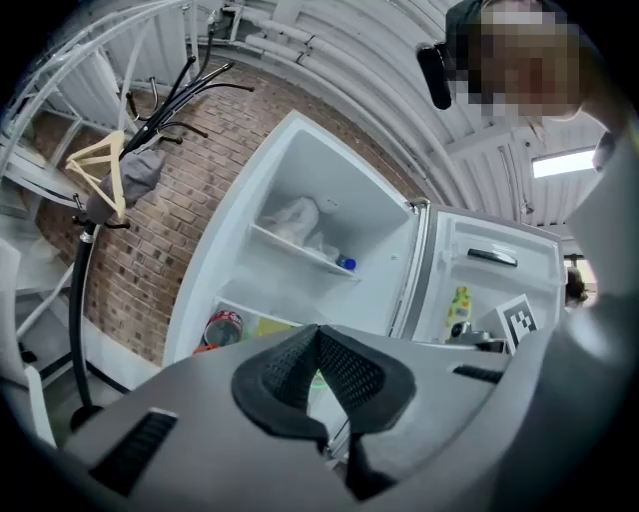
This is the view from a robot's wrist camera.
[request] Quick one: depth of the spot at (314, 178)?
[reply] 44.3 cm
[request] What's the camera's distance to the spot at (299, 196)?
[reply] 56.3 cm
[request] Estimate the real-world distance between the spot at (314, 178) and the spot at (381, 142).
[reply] 132.4 cm
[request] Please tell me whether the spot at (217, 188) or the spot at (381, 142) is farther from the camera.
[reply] The spot at (381, 142)
